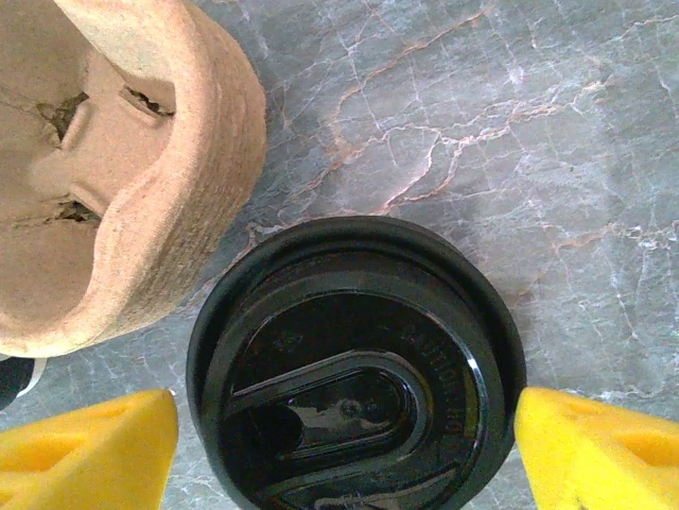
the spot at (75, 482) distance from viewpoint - 6 cm
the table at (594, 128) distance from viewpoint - 14 cm
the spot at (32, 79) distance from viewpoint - 13 cm
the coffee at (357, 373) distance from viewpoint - 10 cm
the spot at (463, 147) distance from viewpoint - 15 cm
